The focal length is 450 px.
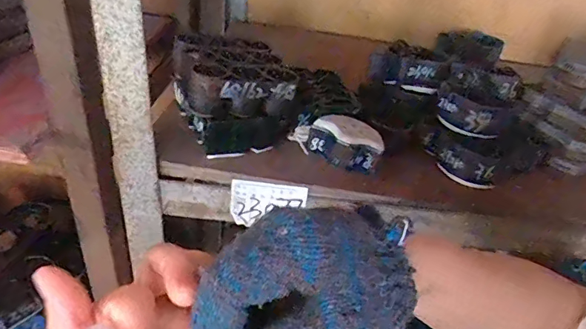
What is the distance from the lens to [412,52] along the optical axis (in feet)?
1.748

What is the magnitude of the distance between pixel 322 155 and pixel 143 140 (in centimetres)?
17.2

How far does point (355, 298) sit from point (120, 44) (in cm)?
26.6

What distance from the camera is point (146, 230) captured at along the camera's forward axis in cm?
45.1

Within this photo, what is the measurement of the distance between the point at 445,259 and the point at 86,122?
374 mm

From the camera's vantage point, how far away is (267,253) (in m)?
0.191

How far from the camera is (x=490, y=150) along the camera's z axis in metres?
0.464

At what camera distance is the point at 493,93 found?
0.513 meters

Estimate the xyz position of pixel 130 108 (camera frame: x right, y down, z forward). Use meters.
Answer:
(-0.134, -0.045, 0.379)

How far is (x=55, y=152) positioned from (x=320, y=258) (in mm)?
398

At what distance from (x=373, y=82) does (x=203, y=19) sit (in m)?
0.421

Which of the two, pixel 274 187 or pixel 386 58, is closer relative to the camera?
pixel 274 187

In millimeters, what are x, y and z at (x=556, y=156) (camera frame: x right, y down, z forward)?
(282, -8, 476)

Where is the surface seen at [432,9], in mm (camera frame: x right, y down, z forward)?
(286, -316, 929)

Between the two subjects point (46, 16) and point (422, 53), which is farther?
point (422, 53)

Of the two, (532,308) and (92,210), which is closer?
(532,308)

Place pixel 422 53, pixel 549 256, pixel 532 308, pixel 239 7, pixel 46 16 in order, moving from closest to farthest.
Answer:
pixel 532 308 < pixel 46 16 < pixel 549 256 < pixel 422 53 < pixel 239 7

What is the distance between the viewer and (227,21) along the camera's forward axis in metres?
0.825

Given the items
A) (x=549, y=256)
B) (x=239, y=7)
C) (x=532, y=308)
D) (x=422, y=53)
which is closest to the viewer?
(x=532, y=308)

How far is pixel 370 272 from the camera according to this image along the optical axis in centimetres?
20.2

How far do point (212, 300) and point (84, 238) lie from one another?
16.97 inches

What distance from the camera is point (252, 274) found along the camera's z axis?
7.38 inches

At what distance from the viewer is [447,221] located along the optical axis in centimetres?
44.1
